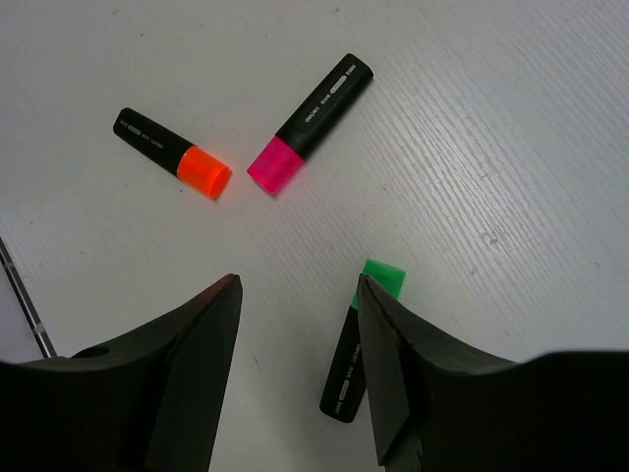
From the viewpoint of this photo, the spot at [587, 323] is 22.1 centimetres away.
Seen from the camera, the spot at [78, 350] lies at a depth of 31.7 centimetres.
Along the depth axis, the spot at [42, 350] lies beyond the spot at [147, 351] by 24.8 centimetres.
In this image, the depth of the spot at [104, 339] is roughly 31.0 centimetres.
